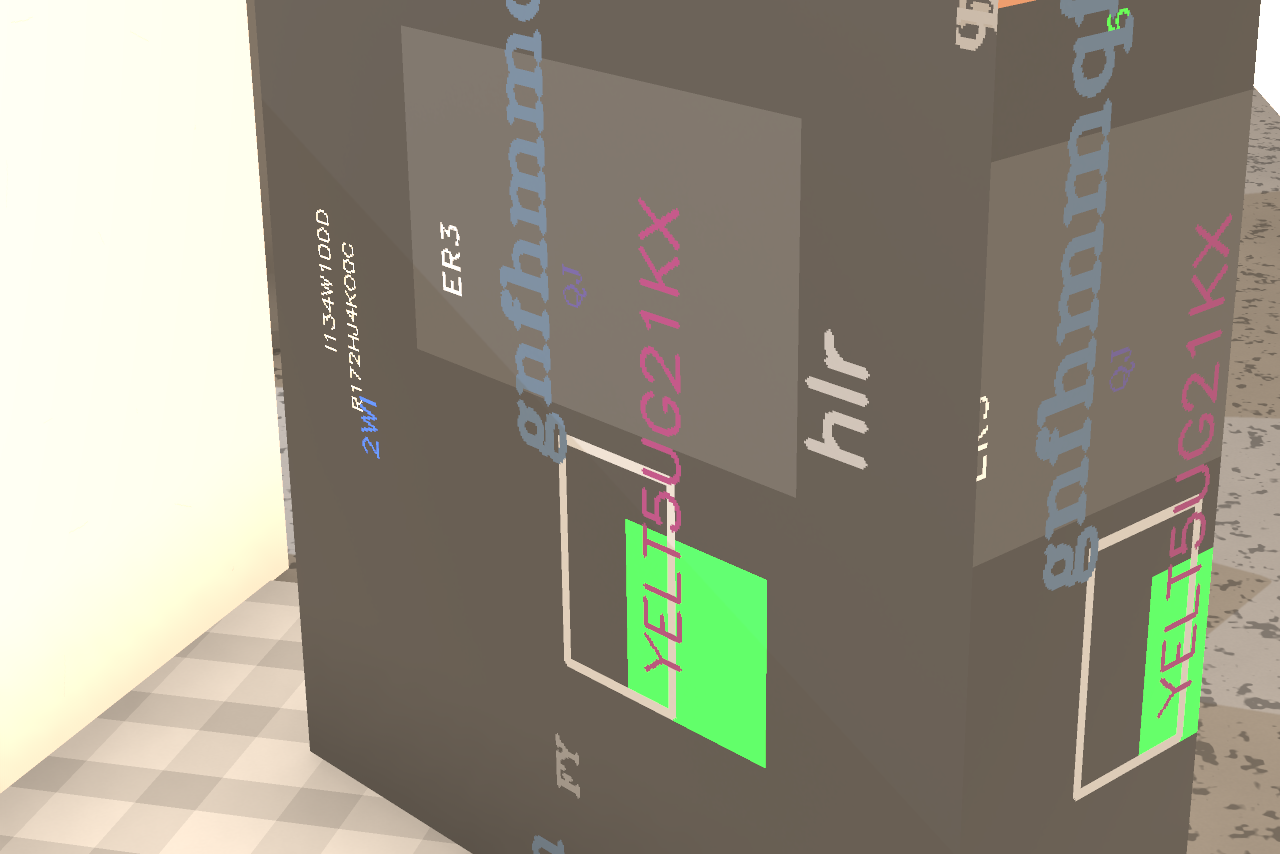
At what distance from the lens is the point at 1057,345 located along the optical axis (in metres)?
0.320

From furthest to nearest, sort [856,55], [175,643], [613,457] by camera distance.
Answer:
[175,643]
[613,457]
[856,55]

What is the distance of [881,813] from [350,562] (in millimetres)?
140

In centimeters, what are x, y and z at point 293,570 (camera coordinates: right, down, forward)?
(-8.7, 3.6, 56.7)

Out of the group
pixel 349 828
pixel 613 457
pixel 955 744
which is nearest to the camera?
pixel 955 744

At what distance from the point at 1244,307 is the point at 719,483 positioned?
0.438 m

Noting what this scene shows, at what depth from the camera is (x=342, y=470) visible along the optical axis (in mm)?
440

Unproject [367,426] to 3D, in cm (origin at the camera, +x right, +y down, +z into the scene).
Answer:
(-5.2, 0.0, 43.0)

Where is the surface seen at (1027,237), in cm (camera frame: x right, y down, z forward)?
(5.3, -2.6, 30.9)

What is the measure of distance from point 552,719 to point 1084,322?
0.135 m

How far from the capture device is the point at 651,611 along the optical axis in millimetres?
378

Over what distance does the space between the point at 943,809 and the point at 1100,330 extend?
0.075 metres

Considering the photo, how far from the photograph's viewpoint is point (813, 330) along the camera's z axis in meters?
0.332

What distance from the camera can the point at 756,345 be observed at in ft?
1.123

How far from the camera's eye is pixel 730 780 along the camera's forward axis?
374mm

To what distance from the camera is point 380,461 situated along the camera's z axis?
16.90 inches

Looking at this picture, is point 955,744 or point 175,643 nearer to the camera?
point 955,744

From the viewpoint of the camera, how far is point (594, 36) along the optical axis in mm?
352

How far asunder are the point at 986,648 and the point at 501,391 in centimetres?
10.7

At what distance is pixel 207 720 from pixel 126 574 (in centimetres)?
3.7

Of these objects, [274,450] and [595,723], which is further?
[274,450]

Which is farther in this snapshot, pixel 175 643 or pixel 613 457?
pixel 175 643

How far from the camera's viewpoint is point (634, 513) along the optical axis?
1.231 feet
